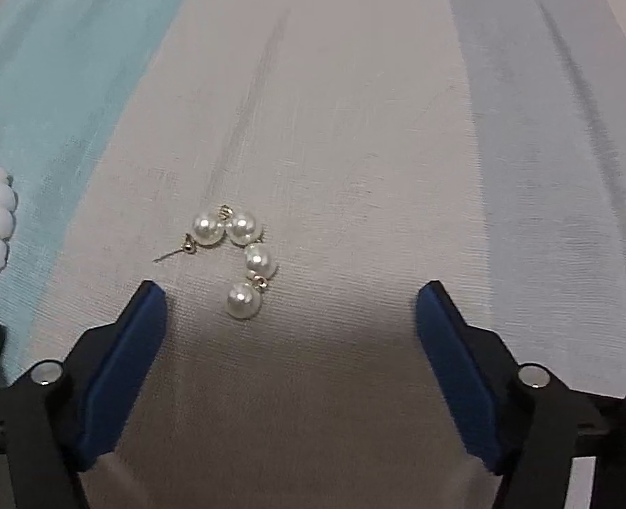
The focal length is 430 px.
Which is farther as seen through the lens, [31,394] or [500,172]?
[500,172]

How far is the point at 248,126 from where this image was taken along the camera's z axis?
15.4 centimetres

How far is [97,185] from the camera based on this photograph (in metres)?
0.141

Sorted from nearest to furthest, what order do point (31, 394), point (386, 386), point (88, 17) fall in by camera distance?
point (31, 394) < point (386, 386) < point (88, 17)

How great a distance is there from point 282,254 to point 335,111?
6.2 centimetres

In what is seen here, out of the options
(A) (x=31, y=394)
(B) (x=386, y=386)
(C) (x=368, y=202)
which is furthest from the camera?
(C) (x=368, y=202)

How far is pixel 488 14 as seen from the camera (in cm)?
19.0

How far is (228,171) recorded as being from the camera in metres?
0.146

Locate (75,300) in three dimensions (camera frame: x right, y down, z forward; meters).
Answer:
(-0.078, 0.018, 0.126)

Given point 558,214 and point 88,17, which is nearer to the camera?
point 558,214

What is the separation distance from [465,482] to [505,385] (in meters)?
0.057

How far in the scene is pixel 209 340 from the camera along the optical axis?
4.93 inches

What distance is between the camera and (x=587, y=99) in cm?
17.0

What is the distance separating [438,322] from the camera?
105 millimetres

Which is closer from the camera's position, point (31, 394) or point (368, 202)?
point (31, 394)

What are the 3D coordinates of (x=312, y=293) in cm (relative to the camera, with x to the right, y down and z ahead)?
(0.0, 1.2, 13.2)

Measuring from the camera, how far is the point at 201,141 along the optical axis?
151 millimetres

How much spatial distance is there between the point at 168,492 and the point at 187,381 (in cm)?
3.6

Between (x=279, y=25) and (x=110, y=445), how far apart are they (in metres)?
0.181

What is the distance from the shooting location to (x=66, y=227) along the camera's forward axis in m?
0.134

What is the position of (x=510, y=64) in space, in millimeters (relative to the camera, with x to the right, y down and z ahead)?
(97, -88, 175)

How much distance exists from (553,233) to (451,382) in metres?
0.084

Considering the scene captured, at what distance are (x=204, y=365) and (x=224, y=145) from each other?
0.079 m
